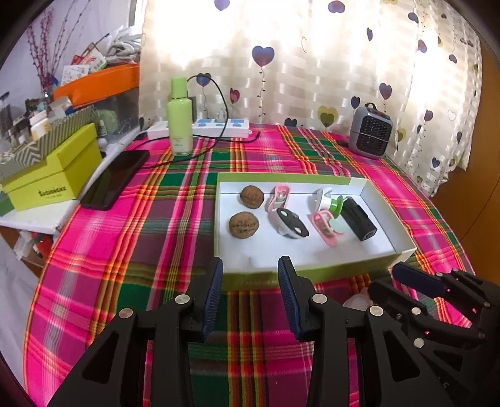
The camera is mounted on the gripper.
For the green bottle versus the walnut at pixel (243, 224), the deeper object is the green bottle.
Looking through the camera, the black phone at pixel (105, 191) is about 24.3 cm away.
The breadth of the walnut at pixel (243, 224) is about 3.1 cm.
In this photo, of the grey heater and the plaid cloth, the more distant one is the grey heater.
